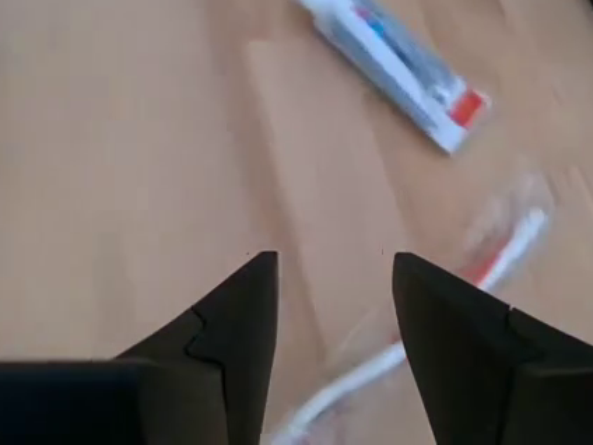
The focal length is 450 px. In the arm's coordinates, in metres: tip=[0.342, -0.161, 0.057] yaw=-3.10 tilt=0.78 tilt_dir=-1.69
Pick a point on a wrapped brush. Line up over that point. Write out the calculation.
Wrapped brush: at (493, 269)
Where the gripper would land: (298, 317)
Error right in the picture ≈ 0.081 m
Error up in the picture ≈ 0.021 m
Picture right, in the arm's axes = (cos(yaw), sin(yaw)) = (cos(-3.10), sin(-3.10)) = (-0.999, -0.042)
Picture up, in the arm's axes = (-sin(yaw), cos(yaw)) = (0.042, -0.999)
Move = error right · picture right + error up · picture up = 0.081 · (-0.999, -0.042) + 0.021 · (0.042, -0.999) = (-0.080, -0.024) m
New position = tip + move = (0.342, -0.161) + (-0.080, -0.024) = (0.262, -0.185) m
Distance to move = √((-0.080)² + (-0.024)²) = 0.084 m
Already lined up (within 0.02 m)? 0.084 ≥ 0.02, so no
